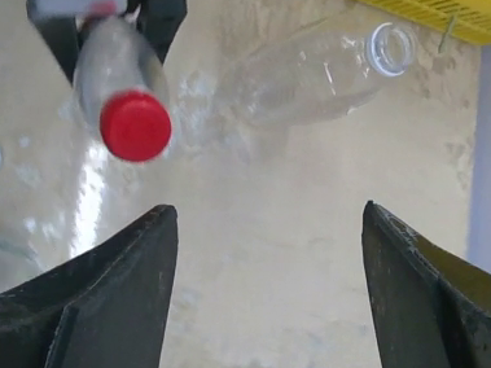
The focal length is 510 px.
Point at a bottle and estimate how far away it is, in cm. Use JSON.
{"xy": [331, 68], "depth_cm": 41.5}
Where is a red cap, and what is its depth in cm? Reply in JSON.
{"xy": [135, 121], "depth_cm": 23.1}
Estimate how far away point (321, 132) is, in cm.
62.2
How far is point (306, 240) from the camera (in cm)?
60.8
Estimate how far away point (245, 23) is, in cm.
57.5
